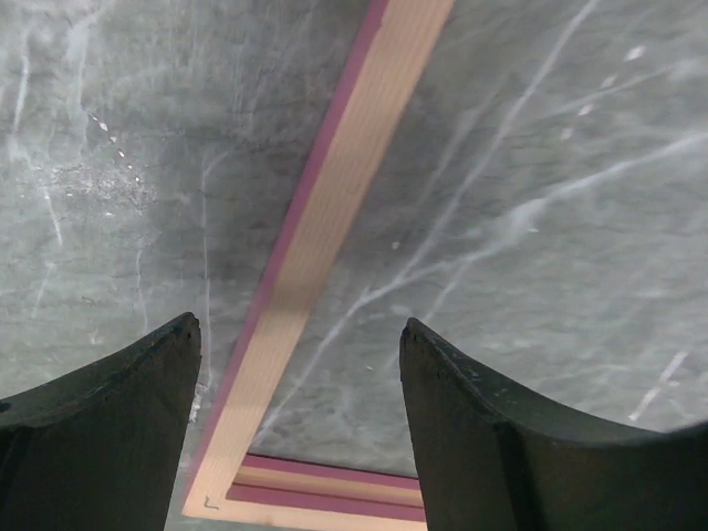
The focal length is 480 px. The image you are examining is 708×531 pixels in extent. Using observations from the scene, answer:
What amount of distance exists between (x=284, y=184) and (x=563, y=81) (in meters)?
0.09

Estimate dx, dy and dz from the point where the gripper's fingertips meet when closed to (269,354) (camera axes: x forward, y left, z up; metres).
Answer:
(0.015, 0.012, -0.012)

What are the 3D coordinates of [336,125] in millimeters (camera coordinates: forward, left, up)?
(131, 5, 38)

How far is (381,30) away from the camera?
121mm

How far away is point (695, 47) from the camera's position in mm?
158

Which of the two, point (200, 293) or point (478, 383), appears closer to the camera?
point (478, 383)

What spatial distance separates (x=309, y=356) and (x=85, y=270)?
8.9cm

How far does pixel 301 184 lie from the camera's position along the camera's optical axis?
14.9 centimetres

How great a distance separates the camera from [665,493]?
42mm

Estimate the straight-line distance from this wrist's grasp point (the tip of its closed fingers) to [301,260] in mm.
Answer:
20

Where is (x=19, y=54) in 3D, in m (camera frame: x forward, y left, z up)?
(0.121, 0.090, 0.057)

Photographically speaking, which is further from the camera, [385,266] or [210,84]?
[385,266]

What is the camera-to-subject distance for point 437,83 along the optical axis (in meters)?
0.15

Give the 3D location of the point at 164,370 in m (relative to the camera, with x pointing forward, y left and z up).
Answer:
(0.109, 0.045, -0.025)

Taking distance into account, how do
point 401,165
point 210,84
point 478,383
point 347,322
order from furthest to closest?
point 347,322 → point 401,165 → point 210,84 → point 478,383

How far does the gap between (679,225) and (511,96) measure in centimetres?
9.4

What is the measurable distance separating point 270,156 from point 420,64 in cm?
5.2

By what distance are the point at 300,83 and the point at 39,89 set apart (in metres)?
0.07

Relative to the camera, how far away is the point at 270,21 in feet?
0.42

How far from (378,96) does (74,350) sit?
0.464ft

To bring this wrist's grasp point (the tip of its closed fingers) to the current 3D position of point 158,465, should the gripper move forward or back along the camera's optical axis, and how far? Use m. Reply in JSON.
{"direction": "back", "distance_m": 0.043}

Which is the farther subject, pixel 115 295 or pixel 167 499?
pixel 115 295

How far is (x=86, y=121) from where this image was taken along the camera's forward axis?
13.3cm

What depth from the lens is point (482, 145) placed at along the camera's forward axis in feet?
0.53

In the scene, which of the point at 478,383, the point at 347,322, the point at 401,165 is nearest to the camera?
the point at 478,383

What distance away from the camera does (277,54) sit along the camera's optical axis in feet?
0.44

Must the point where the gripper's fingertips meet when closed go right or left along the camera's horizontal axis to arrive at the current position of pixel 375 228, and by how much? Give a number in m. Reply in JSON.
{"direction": "right", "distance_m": 0.024}
